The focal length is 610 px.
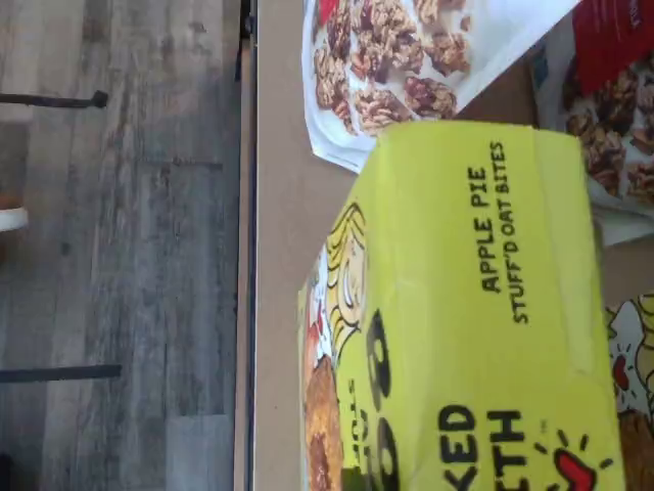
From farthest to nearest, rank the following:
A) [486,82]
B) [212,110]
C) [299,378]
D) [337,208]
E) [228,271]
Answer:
[212,110]
[228,271]
[337,208]
[299,378]
[486,82]

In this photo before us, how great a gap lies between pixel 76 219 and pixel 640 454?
3.159ft

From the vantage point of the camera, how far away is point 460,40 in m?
0.201

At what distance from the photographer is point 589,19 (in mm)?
290

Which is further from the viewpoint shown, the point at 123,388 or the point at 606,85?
the point at 123,388

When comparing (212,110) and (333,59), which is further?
(212,110)

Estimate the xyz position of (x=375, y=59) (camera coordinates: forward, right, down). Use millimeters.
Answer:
(235, 15, -75)

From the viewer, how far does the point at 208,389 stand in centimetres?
95.8

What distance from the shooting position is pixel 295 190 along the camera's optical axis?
297 mm

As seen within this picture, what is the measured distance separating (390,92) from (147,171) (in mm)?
888

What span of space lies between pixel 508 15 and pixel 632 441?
14.8cm

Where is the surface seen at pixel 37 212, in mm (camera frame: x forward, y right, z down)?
(1001, -481, -72)

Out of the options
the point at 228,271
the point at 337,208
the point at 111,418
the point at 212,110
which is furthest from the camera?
the point at 212,110

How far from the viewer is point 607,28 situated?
277mm

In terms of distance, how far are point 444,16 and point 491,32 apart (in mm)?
18

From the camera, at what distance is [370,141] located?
0.269 metres

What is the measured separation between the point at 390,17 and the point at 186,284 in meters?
0.836

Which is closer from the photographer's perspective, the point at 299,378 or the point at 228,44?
the point at 299,378

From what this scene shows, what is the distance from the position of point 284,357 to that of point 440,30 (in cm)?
14.7

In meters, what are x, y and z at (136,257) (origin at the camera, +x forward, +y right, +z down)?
(1.004, -0.324, 0.001)

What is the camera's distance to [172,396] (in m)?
0.945

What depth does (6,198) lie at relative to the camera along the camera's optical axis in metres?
0.872

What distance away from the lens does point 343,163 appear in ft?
0.972
